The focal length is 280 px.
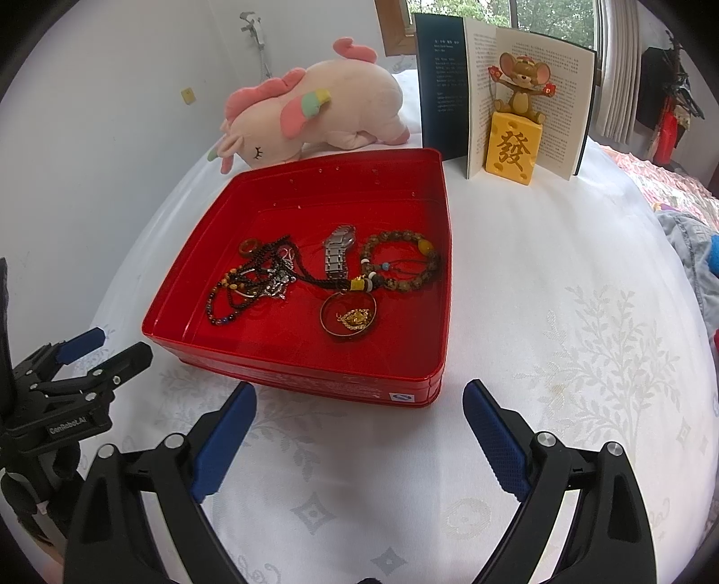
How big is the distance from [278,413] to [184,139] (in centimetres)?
150.6

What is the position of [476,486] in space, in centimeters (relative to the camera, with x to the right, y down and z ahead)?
(7.8, 12.0, 14.2)

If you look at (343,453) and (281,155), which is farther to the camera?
(281,155)

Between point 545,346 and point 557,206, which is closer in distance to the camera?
point 545,346

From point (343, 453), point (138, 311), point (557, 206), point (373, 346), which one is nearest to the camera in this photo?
point (343, 453)

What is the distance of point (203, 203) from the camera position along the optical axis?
422 mm

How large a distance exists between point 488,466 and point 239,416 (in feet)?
0.522

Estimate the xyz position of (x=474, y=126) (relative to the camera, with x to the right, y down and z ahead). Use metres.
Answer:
(0.133, -0.205, 0.245)

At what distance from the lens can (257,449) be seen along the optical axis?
0.186 meters

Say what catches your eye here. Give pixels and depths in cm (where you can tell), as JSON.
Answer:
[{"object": "silver metal-link watch", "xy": [338, 256], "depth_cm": 24.4}, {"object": "brown bead bracelet", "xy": [402, 265]}, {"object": "round gold pendant", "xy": [349, 317], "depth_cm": 23.0}, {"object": "yellow block", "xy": [512, 135], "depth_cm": 25.1}, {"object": "open book", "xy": [481, 101], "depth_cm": 22.7}]

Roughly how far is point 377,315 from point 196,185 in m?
0.527

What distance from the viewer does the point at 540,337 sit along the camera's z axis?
7.31 inches

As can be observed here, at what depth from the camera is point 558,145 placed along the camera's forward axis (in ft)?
0.840

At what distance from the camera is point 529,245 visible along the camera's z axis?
0.768ft

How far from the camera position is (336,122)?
0.335 metres

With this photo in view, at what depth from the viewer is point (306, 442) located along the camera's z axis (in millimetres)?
184

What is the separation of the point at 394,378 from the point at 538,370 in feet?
0.416

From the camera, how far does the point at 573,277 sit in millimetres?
204
